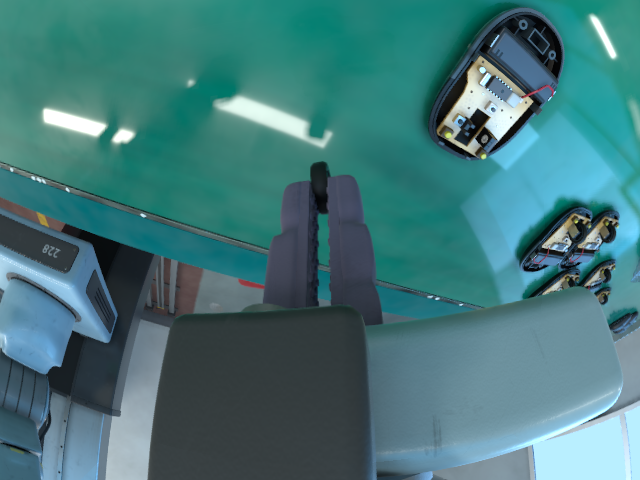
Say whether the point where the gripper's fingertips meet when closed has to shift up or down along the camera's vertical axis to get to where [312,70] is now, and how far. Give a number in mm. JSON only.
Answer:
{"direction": "up", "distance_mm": 69}

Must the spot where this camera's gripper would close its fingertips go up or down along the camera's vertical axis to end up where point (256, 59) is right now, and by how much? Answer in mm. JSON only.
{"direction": "up", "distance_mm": 74}

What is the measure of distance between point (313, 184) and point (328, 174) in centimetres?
1.7

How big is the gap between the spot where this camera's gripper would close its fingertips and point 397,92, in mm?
80

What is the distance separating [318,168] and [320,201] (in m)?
0.014

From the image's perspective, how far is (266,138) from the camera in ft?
0.538

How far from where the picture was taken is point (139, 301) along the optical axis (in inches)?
23.30

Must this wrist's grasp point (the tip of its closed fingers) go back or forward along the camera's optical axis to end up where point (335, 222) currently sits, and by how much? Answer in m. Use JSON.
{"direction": "back", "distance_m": 0.023}

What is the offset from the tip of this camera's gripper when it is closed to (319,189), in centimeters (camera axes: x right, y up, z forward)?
(0.1, 0.1, -0.6)

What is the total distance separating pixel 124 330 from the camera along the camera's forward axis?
516mm

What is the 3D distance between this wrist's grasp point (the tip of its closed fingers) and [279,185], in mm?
83

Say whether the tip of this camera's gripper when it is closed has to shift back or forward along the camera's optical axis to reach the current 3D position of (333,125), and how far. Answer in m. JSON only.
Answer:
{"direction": "forward", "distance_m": 0.040}

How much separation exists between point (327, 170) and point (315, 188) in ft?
0.037

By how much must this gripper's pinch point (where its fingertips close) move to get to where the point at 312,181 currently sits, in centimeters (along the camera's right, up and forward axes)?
(-0.1, 0.4, -0.5)

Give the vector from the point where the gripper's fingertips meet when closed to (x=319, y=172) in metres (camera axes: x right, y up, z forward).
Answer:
(0.001, 0.008, -0.006)

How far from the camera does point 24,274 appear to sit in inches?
10.19

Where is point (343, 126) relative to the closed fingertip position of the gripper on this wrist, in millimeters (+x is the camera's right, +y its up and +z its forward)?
(15, 47, 41)

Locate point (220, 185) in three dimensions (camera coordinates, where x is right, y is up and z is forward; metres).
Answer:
(-0.071, 0.039, 0.192)

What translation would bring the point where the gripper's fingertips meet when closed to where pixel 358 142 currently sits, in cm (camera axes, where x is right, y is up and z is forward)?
(2.5, 4.0, 4.9)

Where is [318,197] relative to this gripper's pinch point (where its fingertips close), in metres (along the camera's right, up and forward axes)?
(0.001, -0.002, -0.005)
